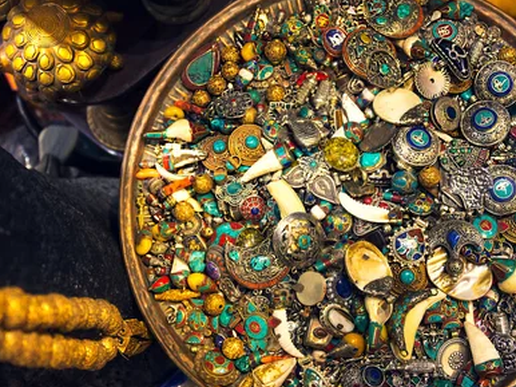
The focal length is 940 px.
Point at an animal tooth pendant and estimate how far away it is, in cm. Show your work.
Position in the image: (409, 319)
Opposite edges: (393, 354), (425, 288)
Size in the image = √((425 - 393)² + (354 - 288)²) = 73 px
Actual size ≈ 6.6 cm
Depth = focal length × actual size / size in the image = 940 × 6.6 / 73 = 85.0 cm
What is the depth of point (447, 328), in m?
0.860
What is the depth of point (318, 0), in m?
0.934
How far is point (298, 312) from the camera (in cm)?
87.0
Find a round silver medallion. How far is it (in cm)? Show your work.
Position in the image: (505, 190)
Opposite edges: (501, 214), (509, 166)
Size in the image = √((509 - 501)² + (214 - 166)²) = 49 px
Actual size ≈ 4.5 cm
Depth = focal length × actual size / size in the image = 940 × 4.5 / 49 = 86.3 cm
